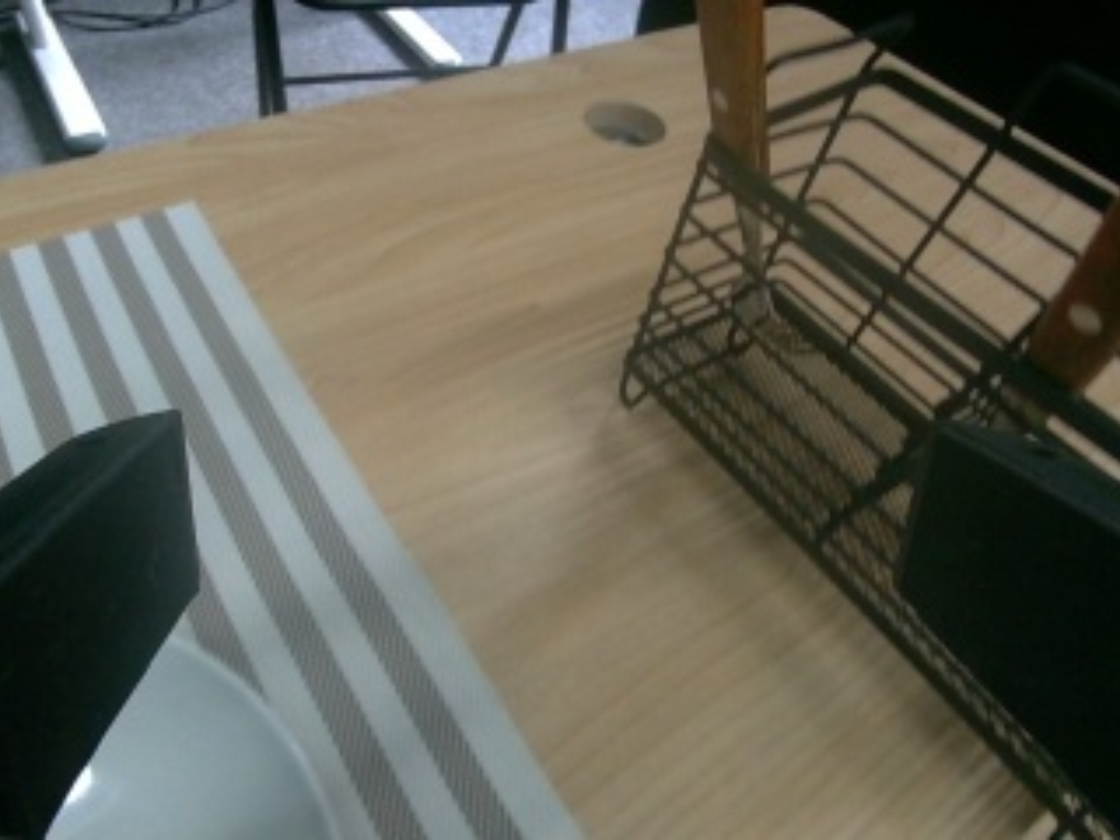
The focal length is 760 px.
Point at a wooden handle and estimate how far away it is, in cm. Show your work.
Position in the image: (736, 127)
Opposite edges: (707, 87), (762, 83)
Apparent span = √((762 − 707)² + (87 − 83)²) = 55 px
Real span ≈ 1.3 cm
Distance = focal length × real span ÷ apparent span = 760 × 1.3 ÷ 55 = 18.0 cm
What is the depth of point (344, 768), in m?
0.216
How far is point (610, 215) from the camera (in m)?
0.391
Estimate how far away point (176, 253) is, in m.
0.340
